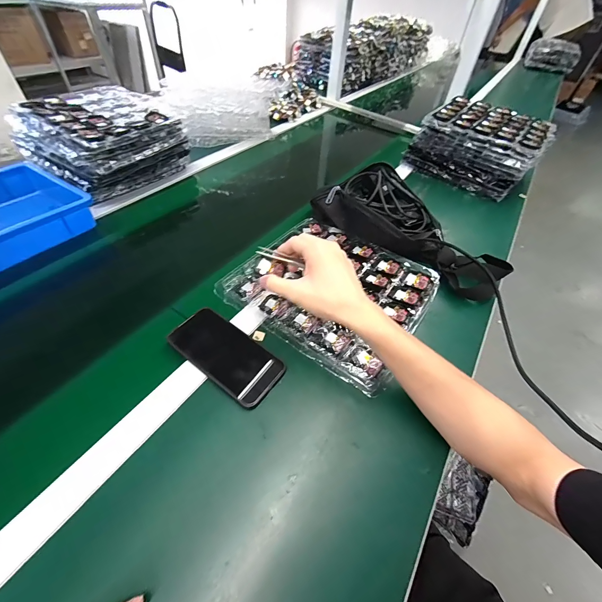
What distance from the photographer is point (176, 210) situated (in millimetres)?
822

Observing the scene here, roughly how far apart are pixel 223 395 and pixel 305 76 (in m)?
1.510

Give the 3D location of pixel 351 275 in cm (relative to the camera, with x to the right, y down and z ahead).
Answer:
(6.4, -3.3, 37.3)

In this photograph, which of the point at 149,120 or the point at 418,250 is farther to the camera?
the point at 149,120

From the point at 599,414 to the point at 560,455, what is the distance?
4.354 feet

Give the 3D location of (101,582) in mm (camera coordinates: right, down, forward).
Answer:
(-179, 253, 269)

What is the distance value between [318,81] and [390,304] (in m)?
1.330

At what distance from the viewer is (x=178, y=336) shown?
41.2 cm

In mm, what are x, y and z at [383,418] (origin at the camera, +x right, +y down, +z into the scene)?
(103, 145, 369)

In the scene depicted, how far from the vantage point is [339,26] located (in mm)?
1016

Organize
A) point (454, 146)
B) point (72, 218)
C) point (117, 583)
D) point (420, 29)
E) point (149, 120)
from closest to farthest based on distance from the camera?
point (117, 583) < point (72, 218) < point (149, 120) < point (454, 146) < point (420, 29)

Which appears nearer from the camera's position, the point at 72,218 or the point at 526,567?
the point at 72,218

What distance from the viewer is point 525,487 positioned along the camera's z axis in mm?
313

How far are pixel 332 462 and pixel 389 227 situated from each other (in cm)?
38.6

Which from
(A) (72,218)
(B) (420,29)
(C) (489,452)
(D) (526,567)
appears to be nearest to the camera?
(C) (489,452)

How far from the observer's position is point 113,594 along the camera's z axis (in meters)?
0.263

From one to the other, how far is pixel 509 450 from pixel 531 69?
2773mm

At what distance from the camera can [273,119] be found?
1018 millimetres

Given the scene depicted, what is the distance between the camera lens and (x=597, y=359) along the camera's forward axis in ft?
4.174

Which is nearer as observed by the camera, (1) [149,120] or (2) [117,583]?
(2) [117,583]

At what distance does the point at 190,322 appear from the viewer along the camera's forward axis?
0.425 metres

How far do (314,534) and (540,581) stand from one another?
98.7cm

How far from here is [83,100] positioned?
69.7cm
